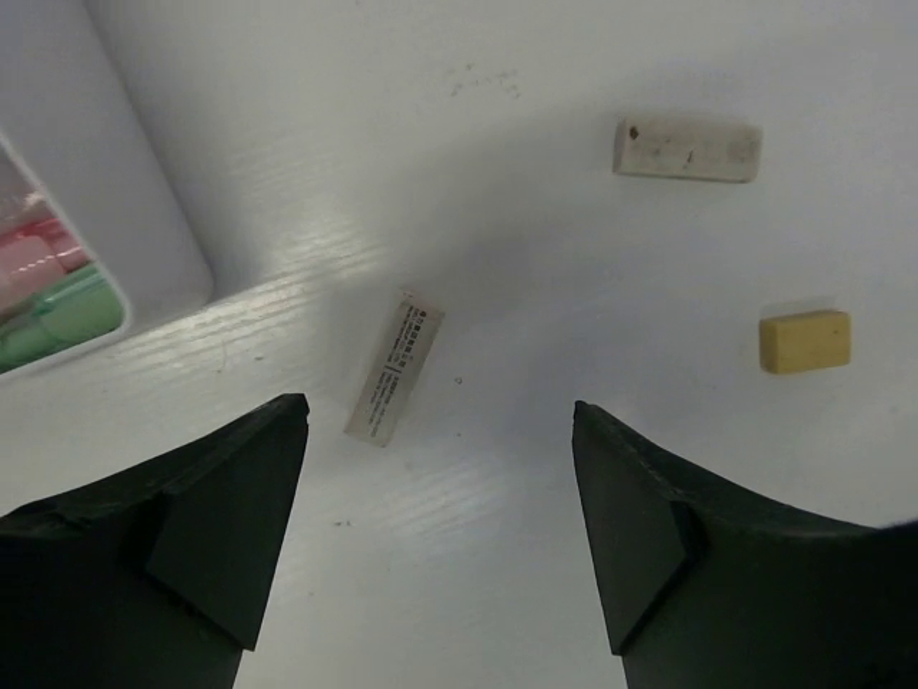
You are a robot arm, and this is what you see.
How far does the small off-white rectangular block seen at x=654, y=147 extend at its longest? 5.6 cm, roughly.
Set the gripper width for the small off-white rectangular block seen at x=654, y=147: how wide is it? About 2.2 cm.
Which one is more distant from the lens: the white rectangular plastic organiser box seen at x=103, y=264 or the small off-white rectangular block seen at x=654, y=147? My answer is the small off-white rectangular block.
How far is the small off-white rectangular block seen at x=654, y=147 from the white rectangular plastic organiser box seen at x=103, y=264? About 18.3 cm apart.
